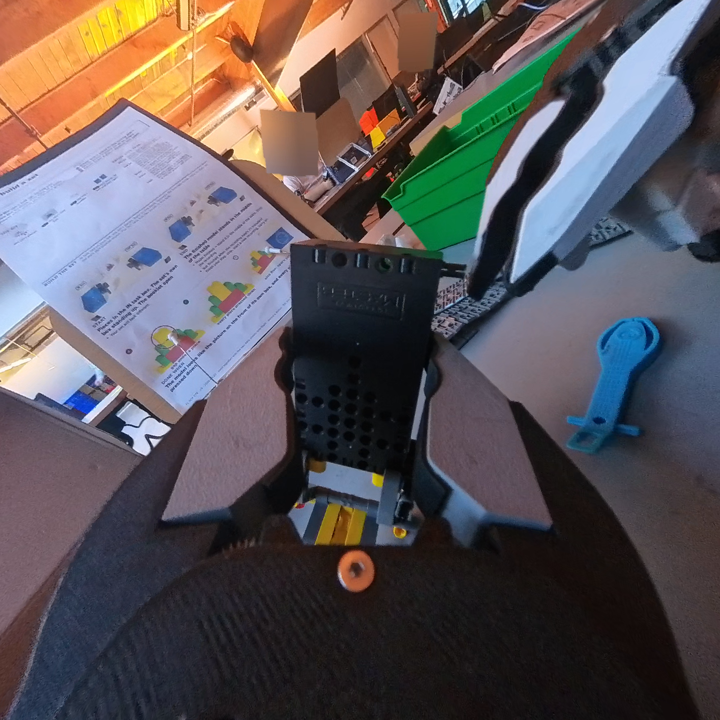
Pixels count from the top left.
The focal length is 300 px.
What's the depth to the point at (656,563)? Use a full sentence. The point at (656,563) lies at roughly 11.2 cm from the camera.
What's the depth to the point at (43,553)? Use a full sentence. The point at (43,553) lies at roughly 33.4 cm from the camera.
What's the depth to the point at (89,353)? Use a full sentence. The point at (89,353) lies at roughly 35.3 cm from the camera.
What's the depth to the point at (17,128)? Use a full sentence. The point at (17,128) lies at roughly 362.7 cm from the camera.
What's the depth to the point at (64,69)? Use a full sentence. The point at (64,69) lies at roughly 362.8 cm from the camera.
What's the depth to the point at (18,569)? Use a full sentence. The point at (18,569) lies at roughly 32.3 cm from the camera.
